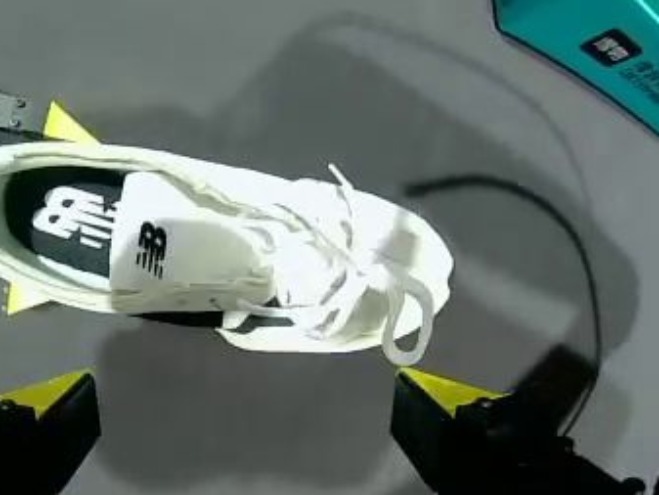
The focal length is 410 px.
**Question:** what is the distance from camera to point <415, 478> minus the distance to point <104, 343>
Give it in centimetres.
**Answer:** 7.9cm

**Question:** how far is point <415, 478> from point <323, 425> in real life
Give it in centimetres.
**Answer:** 11.1cm

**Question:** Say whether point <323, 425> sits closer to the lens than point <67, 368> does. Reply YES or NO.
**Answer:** NO

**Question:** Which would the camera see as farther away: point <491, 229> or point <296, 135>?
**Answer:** point <491, 229>

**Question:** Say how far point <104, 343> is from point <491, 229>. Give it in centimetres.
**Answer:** 31.1cm

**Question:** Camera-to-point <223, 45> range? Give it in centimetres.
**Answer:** 26.3cm

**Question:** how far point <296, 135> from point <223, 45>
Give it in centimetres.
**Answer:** 8.4cm

